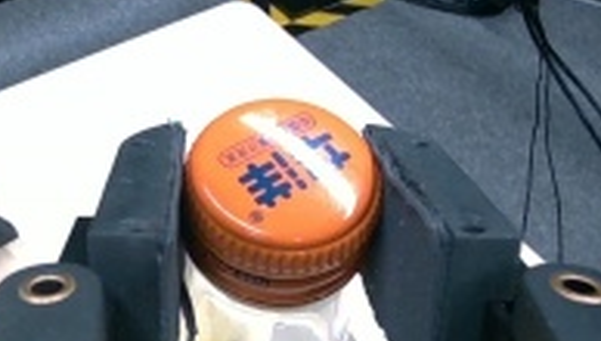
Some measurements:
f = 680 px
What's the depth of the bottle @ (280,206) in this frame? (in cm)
8.7 centimeters.
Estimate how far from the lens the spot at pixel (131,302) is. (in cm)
7.4 centimeters.
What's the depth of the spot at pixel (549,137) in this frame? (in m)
1.560 meters.
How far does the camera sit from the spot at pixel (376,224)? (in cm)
9.5 centimeters.
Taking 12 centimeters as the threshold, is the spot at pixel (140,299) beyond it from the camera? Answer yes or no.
No.
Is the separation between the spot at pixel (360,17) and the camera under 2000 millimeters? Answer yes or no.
Yes.
